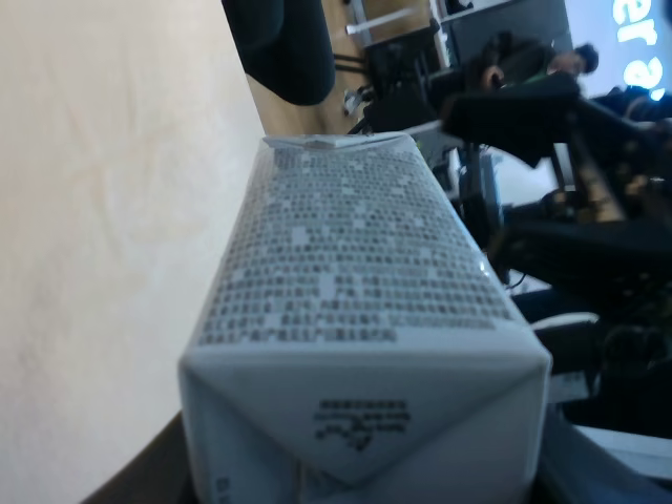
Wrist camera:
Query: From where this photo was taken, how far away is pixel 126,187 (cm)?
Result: 45.7
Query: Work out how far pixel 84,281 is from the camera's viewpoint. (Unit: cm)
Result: 39.5
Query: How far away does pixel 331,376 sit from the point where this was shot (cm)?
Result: 6.6
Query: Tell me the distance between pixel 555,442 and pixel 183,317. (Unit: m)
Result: 0.434
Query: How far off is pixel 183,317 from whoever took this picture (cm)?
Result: 49.2
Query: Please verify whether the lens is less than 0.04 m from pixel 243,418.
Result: no
